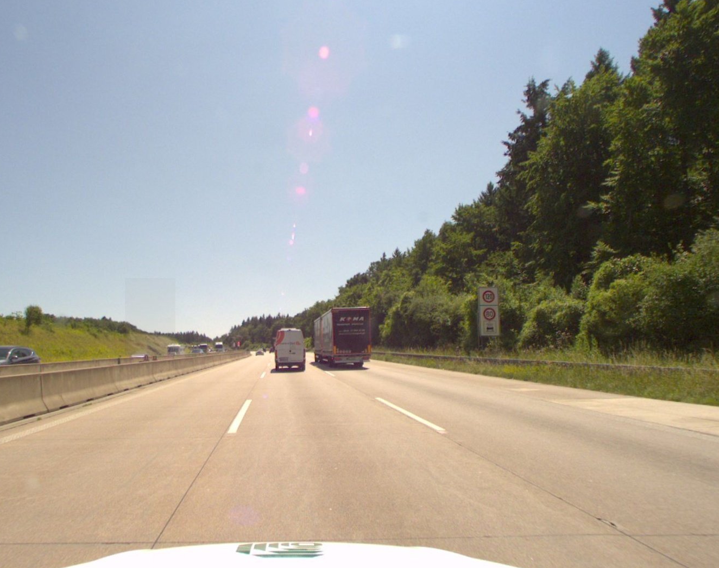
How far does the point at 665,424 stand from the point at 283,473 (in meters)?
7.65

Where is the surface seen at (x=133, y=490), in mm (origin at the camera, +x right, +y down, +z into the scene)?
(-2446, 2193, 5186)

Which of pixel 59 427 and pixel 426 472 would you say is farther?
pixel 59 427

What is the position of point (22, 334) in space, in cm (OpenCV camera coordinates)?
(-4428, 620, 6248)

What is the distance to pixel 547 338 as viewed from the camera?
102 ft

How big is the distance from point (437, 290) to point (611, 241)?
16.7 metres

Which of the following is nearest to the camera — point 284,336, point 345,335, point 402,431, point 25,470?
point 25,470

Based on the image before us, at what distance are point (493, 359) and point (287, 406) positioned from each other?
16.9 metres

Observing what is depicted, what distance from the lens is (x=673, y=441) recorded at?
8.63 meters

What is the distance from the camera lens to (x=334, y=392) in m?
17.6

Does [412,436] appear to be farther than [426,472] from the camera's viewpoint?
Yes

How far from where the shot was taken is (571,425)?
10214mm

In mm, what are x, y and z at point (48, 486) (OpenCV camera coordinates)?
(-3500, 2236, 5230)

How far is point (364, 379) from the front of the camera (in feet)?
79.5

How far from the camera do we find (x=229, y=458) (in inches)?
273

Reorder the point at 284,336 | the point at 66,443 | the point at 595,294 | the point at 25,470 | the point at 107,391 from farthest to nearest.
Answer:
the point at 284,336 > the point at 595,294 > the point at 107,391 > the point at 66,443 > the point at 25,470

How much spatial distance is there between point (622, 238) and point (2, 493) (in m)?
47.2

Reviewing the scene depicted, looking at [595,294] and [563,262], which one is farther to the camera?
[563,262]

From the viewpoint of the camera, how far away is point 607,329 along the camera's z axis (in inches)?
1007

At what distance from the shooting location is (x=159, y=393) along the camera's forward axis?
17.6 metres

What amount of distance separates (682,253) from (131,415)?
21.0 metres

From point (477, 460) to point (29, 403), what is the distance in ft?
34.2

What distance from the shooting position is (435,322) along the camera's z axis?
4953 centimetres
